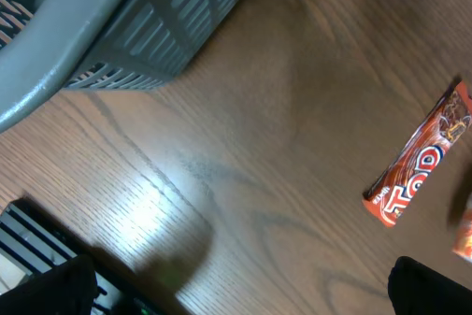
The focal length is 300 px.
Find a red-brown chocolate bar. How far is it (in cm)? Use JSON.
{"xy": [454, 114], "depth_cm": 35.1}
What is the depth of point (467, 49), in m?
0.353
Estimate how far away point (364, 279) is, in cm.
38.7
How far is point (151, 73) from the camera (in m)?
0.231
